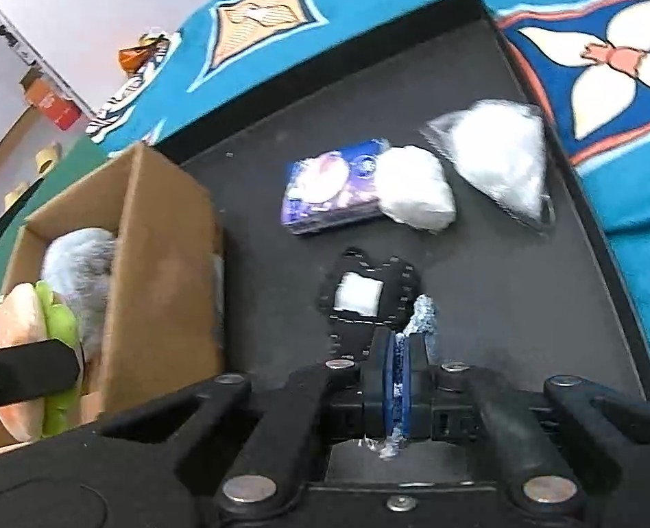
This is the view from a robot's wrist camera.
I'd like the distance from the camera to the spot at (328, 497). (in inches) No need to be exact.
Its depth is about 2 in.
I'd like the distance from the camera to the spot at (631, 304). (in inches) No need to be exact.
Its depth is about 8 in.
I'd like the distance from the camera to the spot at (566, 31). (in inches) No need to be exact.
Its depth is about 12 in.
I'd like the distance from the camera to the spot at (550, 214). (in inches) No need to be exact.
Its depth is about 10 in.
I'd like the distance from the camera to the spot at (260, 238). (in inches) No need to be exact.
Its depth is about 14 in.
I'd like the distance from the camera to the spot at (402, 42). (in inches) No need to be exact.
Its depth is about 15 in.
